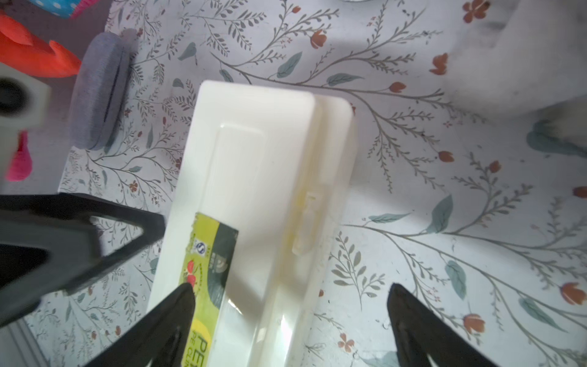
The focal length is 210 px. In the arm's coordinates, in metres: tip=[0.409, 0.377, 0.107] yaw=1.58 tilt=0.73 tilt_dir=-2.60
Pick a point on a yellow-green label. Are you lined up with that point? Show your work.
Yellow-green label: at (212, 237)
Going straight down, the gripper lands at: (302, 288)
Offset right in the picture ≈ -0.044 m
Offset up in the picture ≈ 0.023 m
Picture right, in the arm's axes = (cos(yaw), sin(yaw)) = (cos(1.58), sin(1.58)) = (-0.009, 1.000)
Picture up, in the arm's axes = (-sin(yaw), cos(yaw)) = (-1.000, -0.009)
Move = offset right × picture right + offset up × picture up = -0.044 × (-0.009, 1.000) + 0.023 × (-1.000, -0.009) = (-0.023, -0.044) m
Goal = tip + move = (0.409, 0.377) + (-0.023, -0.044) = (0.386, 0.333) m
Distance to move = √((-0.023)² + (-0.044)²) = 0.050 m
Lined up (within 0.02 m)? 0.050 ≥ 0.02, so no
